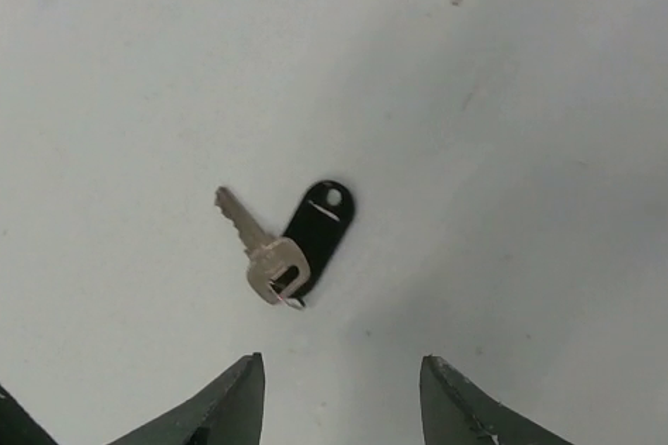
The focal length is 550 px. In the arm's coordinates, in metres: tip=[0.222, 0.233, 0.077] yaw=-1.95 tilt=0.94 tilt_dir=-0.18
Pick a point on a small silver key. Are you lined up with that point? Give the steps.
Small silver key: at (272, 254)
Going straight down, the gripper lands at: (385, 352)
Error right in the picture: about -0.044 m
Error up in the picture: about 0.038 m
Picture right, in the arm's axes = (cos(yaw), sin(yaw)) = (cos(-1.95), sin(-1.95)) = (-0.370, -0.929)
Picture up, in the arm's axes = (-sin(yaw), cos(yaw)) = (0.929, -0.370)
Move = error right * picture right + error up * picture up = -0.044 * (-0.370, -0.929) + 0.038 * (0.929, -0.370) = (0.052, 0.027) m
Goal = tip + move = (0.222, 0.233) + (0.052, 0.027) = (0.274, 0.260) m
Length of the move = sqrt(0.052^2 + 0.027^2) = 0.059 m
Lined up (within 0.02 m)? 0.059 >= 0.02, so no
